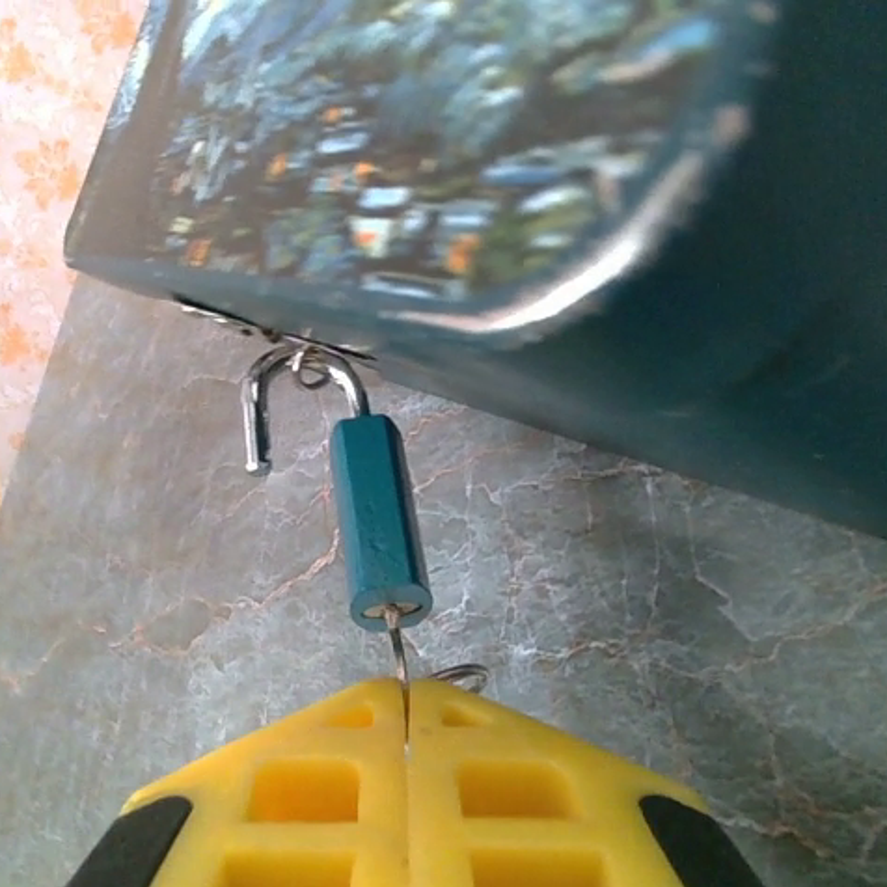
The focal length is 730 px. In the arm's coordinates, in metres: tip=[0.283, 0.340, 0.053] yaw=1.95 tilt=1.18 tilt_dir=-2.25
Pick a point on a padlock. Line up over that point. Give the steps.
Padlock: pixel (381, 524)
Going straight down, the gripper lands at: (590, 733)
Offset right in the picture ≈ 0.007 m (as if seen from straight overhead; perspective puts the point's pixel left of the landing spot)
Offset up in the picture ≈ 0.022 m
Picture right, in the arm's axes = (cos(yaw), sin(yaw)) = (cos(1.95), sin(1.95)) = (-0.370, 0.929)
Picture up, in the arm's axes = (-sin(yaw), cos(yaw)) = (-0.929, -0.370)
Move = offset right × picture right + offset up × picture up = 0.007 × (-0.370, 0.929) + 0.022 × (-0.929, -0.370) = (-0.023, -0.002) m
New position = tip + move = (0.283, 0.340) + (-0.023, -0.002) = (0.260, 0.338) m
Distance to move = √((-0.023)² + (-0.002)²) = 0.023 m
Lined up before moving (within 0.02 m)? 0.023 ≥ 0.02, so no
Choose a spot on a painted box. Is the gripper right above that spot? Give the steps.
Painted box: pixel (554, 168)
Going straight down, the gripper lands at: (590, 733)
Offset right in the picture ≈ 0.058 m (as if seen from straight overhead; perspective puts the point's pixel left of the landing spot)
Offset up in the picture ≈ 0.022 m
Picture right, in the arm's axes = (cos(yaw), sin(yaw)) = (cos(1.95), sin(1.95)) = (-0.370, 0.929)
Picture up, in the arm's axes = (-sin(yaw), cos(yaw)) = (-0.929, -0.370)
Move = offset right × picture right + offset up × picture up = 0.058 × (-0.370, 0.929) + 0.022 × (-0.929, -0.370) = (-0.042, 0.046) m
New position = tip + move = (0.283, 0.340) + (-0.042, 0.046) = (0.241, 0.386) m
Distance to move = √((-0.042)² + 0.046²) = 0.062 m
Lined up (within 0.02 m)? 0.062 ≥ 0.02, so no
